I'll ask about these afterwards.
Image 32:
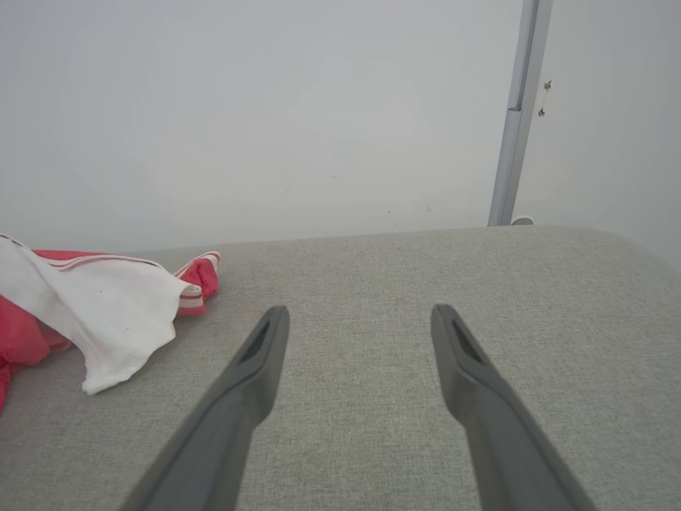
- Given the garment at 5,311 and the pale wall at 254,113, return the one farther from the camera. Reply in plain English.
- Comparing how far the garment at 5,311 and the pale wall at 254,113 are from the camera, the farther is the pale wall.
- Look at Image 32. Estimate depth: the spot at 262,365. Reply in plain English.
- Looking through the camera, the spot at 262,365 is about 9.2 centimetres away.
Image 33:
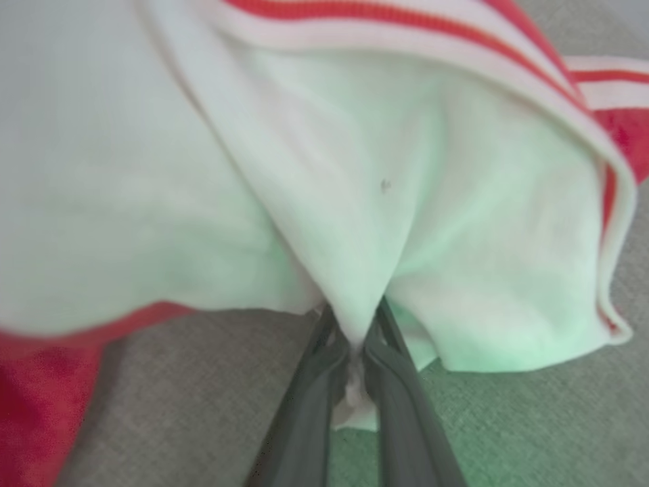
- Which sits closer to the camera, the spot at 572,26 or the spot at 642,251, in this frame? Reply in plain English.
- In the comparison between the spot at 572,26 and the spot at 642,251, the closer to the camera is the spot at 642,251.
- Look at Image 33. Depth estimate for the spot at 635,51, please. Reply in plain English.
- The spot at 635,51 is at a depth of 13.9 centimetres.
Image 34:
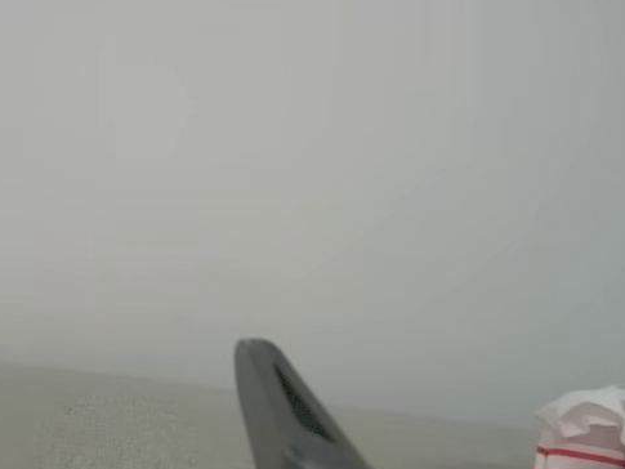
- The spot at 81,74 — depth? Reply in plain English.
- The depth of the spot at 81,74 is 52.3 centimetres.
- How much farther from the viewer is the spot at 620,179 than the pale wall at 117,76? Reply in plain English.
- From the viewpoint, the spot at 620,179 is farther than the pale wall at 117,76 by approximately 20.4 centimetres.
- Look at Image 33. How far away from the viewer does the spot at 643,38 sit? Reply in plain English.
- The distance from the camera to the spot at 643,38 is 14.2 centimetres.
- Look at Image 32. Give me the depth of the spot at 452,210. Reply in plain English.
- The depth of the spot at 452,210 is 59.1 centimetres.
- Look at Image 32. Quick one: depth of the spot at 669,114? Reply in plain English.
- Measured from the camera, the spot at 669,114 is 56.8 centimetres away.
